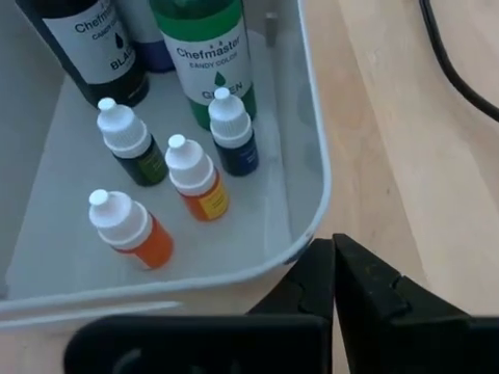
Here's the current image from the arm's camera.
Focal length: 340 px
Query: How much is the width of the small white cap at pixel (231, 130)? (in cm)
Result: 1.6 cm
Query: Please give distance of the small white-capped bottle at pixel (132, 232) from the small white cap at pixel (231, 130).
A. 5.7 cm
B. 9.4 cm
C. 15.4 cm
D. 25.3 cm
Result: A.
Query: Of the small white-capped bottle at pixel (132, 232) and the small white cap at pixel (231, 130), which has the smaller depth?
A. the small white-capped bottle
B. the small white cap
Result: A.
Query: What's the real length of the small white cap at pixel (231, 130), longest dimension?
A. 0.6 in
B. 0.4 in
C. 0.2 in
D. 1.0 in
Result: D.
